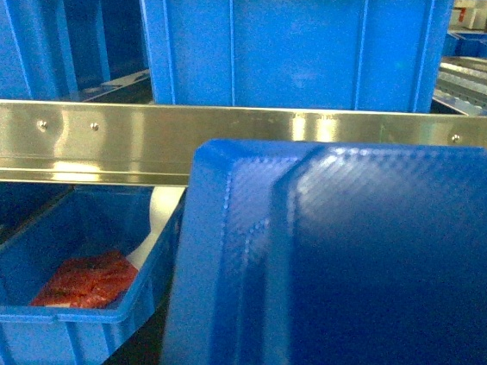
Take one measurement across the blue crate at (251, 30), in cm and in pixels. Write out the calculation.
Actual size ≈ 30.4 cm
Opposite edges: (145, 27), (444, 36)
Size in pixels = √((444 - 145)² + (36 - 27)²) = 299 px
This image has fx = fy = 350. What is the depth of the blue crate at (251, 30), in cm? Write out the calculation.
Depth = focal length × actual size / size in pixels = 350 × 30.4 / 299 = 35.6 cm
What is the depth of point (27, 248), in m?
0.798
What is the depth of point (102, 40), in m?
0.501
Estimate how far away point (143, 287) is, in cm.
69.2
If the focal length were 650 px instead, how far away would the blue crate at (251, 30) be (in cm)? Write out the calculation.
Depth = focal length × actual size / size in pixels = 650 × 30.4 / 299 = 66.1 cm
